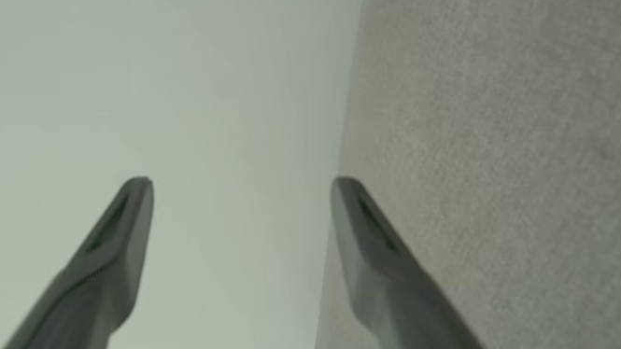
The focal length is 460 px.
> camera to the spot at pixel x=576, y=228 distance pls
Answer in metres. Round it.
Its depth is about 0.16 m.
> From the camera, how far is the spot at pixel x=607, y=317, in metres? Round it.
Roughly 0.15 m.
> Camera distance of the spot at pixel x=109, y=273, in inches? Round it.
About 3 in.
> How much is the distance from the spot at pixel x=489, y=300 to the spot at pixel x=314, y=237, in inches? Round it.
Somewhere around 23 in.
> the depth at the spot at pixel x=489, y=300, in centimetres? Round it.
Roughly 21 cm from the viewpoint.
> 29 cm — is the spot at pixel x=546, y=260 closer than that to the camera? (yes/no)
yes
